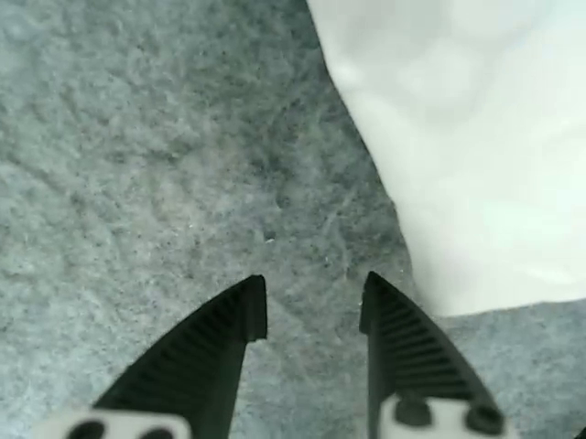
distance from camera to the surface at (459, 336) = 175 mm.
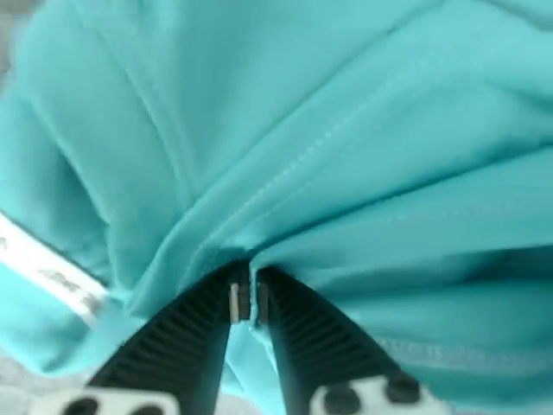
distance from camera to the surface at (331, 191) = 123 mm.
